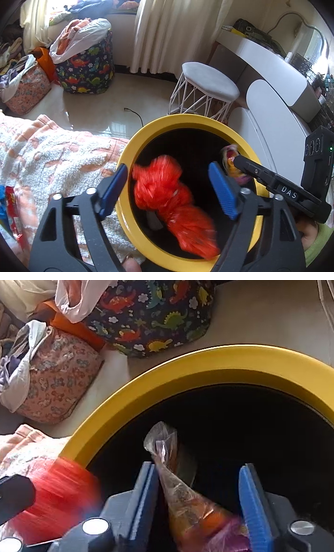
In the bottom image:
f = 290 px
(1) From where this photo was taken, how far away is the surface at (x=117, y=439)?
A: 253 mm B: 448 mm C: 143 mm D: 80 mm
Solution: A
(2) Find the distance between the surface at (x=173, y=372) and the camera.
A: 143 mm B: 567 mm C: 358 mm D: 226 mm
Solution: D
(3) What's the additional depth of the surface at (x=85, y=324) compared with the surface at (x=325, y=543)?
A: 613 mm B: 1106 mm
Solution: B
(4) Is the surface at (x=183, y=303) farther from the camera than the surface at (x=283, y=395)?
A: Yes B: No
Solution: A
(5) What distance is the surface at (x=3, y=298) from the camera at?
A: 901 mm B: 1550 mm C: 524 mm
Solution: B
